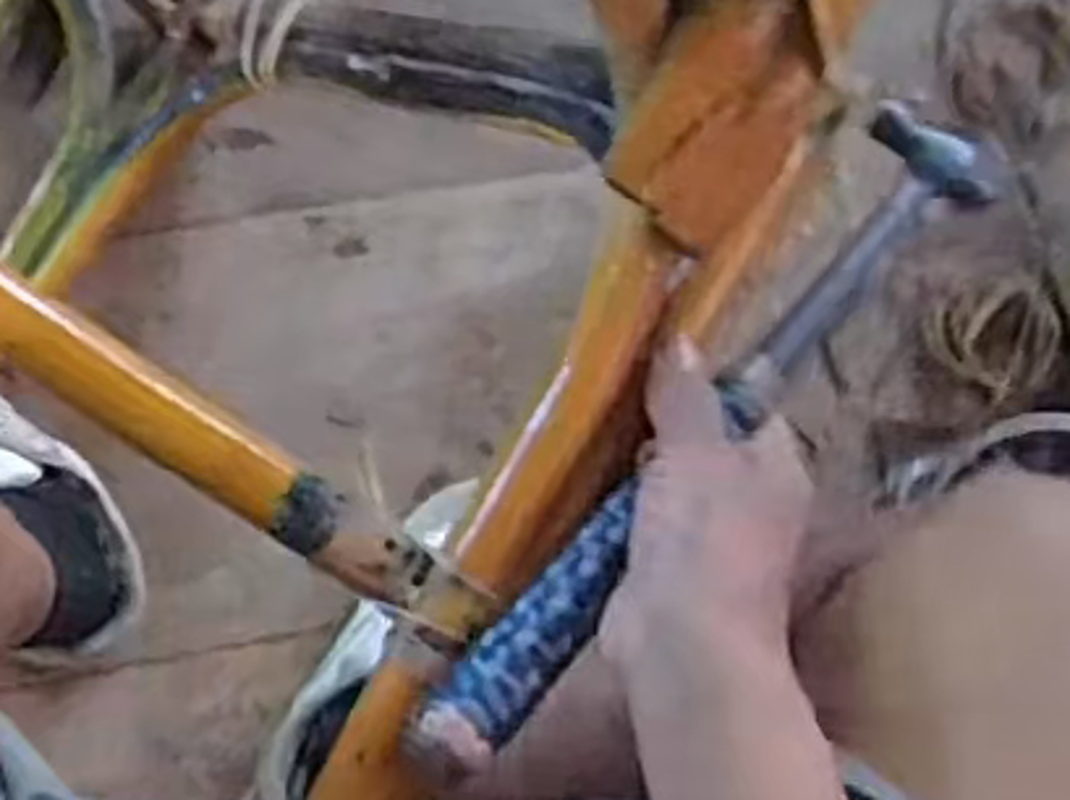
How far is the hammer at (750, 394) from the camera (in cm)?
50.5
